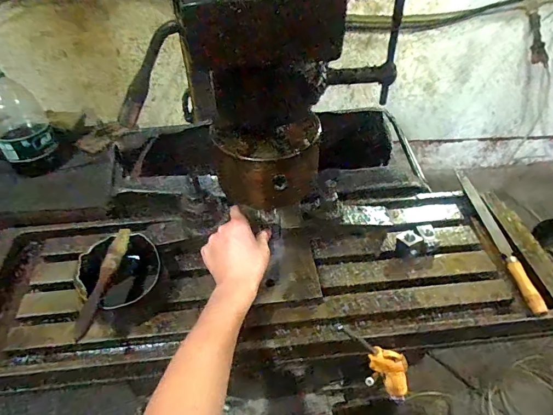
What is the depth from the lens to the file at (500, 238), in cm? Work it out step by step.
Opposite edges: (456, 169), (543, 315)
Physical size across the line of sight ≈ 25.5 cm
Size in the image = √((543 − 456)² + (315 − 169)²) = 170 px
Focal length ≈ 380 px
Distance = focal length × physical size ÷ size in the image = 380 × 25.5 ÷ 170 = 57.0 cm
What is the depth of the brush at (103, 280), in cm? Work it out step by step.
Opposite edges: (128, 228), (75, 340)
Physical size across the line of sight ≈ 15.1 cm
Size in the image = √((128 − 75)² + (340 − 228)²) = 124 px
Distance = focal length × physical size ÷ size in the image = 380 × 15.1 ÷ 124 = 46.3 cm
